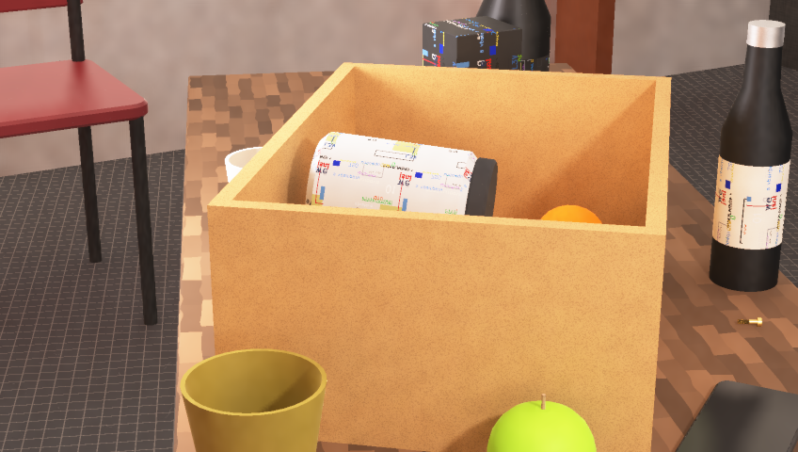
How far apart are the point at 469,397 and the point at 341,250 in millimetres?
132

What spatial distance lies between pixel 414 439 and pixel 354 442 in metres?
0.043

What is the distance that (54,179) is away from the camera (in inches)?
142.90

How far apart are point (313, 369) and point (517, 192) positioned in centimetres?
45.0

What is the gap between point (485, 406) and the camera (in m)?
0.927

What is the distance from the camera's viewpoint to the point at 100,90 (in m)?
2.699

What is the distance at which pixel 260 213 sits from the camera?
0.909 m

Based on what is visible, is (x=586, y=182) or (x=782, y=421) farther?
(x=586, y=182)

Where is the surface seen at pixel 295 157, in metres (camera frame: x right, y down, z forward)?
(-0.082, -0.054, 1.080)

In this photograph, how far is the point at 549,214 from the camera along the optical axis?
3.938ft

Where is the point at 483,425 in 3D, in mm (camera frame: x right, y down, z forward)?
(57, 135, 932)

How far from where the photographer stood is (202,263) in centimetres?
127.0

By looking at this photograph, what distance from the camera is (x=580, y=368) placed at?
0.904 m

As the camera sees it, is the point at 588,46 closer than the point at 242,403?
No

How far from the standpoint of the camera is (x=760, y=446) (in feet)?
3.072

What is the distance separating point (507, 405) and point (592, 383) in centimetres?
5.9

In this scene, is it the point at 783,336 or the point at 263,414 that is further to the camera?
the point at 783,336

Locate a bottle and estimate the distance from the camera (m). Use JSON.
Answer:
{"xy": [753, 170], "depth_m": 1.167}
